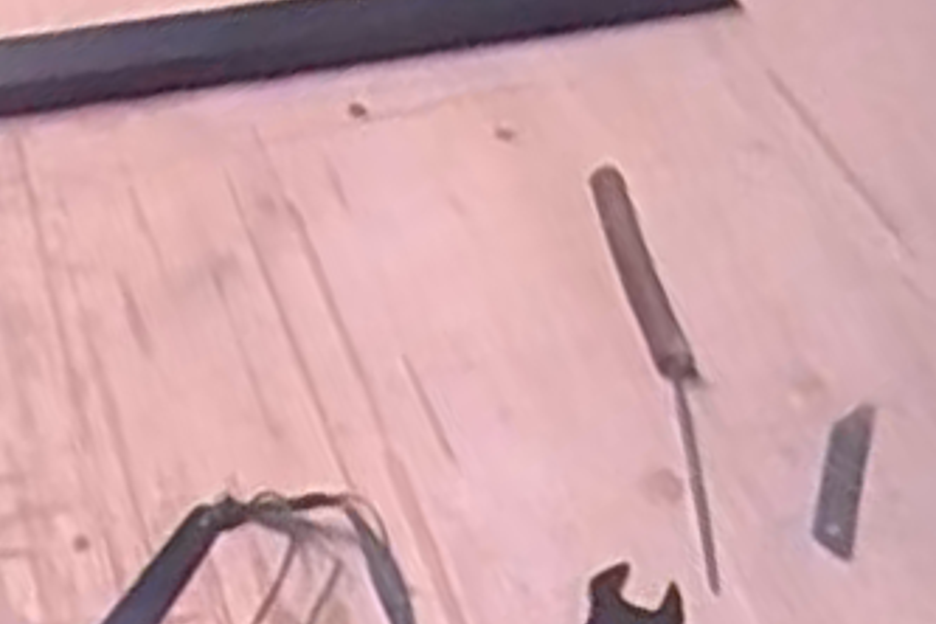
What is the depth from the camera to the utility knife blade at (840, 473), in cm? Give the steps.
Opposite edges: (860, 404), (835, 558)
True span across the line of sight ≈ 6.8 cm
Span in pixels = √((860 - 835)² + (558 - 404)²) = 156 px
Focal length ≈ 1760 px
Distance from the camera = focal length · true span / span in pixels = 1760 · 6.8 / 156 = 76.7 cm
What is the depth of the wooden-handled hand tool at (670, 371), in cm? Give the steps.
Opposite edges: (594, 169), (719, 588)
True span across the line of sight ≈ 19.6 cm
Span in pixels = √((719 - 594)² + (588 - 169)²) = 437 px
Distance from the camera = focal length · true span / span in pixels = 1760 · 19.6 / 437 = 78.9 cm
